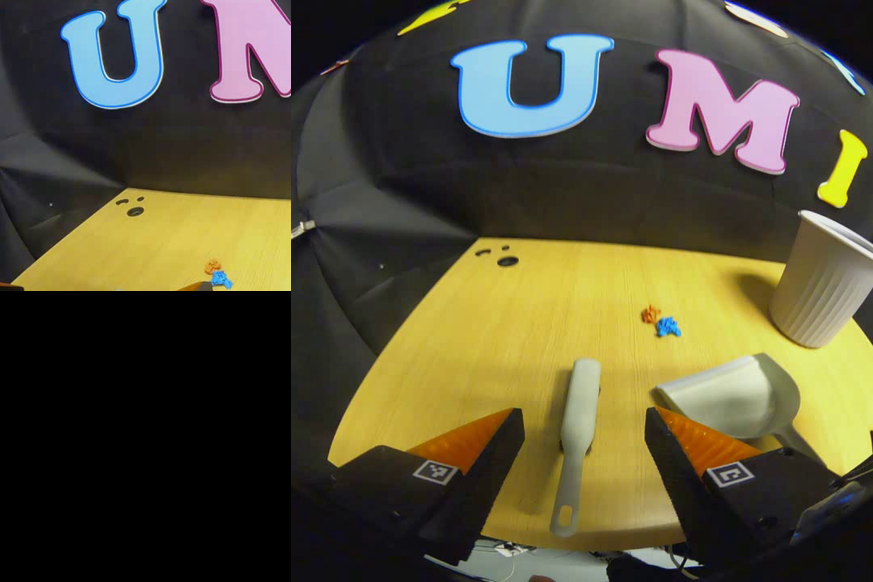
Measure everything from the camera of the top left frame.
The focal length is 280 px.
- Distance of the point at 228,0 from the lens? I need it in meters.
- Roughly 0.499 meters.
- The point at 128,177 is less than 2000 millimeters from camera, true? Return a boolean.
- true
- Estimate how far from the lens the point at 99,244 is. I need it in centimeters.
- Roughly 69.9 centimeters.
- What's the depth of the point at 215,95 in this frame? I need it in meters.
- Maybe 0.608 meters.
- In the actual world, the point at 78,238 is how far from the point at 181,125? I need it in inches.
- They're about 18.3 inches apart.
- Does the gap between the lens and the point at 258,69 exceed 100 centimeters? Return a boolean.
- false
